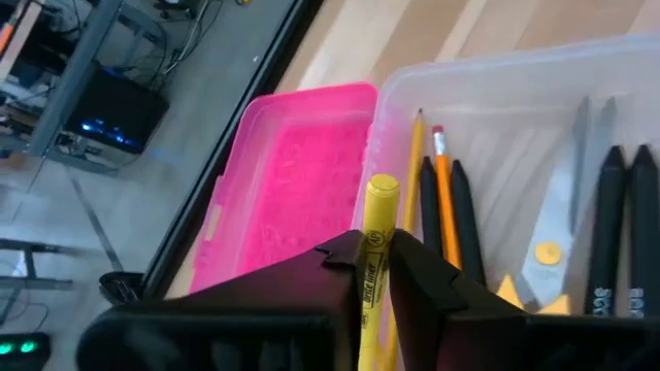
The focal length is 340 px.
Q: depth of the yellow marker at x=376, y=247
A: 9.8 cm
Q: Would you say the spot at x=618, y=301 sits under 8 cm away from the camera? Write 1 for yes and 0 for no.
A: 0
Q: Give me the depth of the spot at x=252, y=228.
A: 27.1 cm
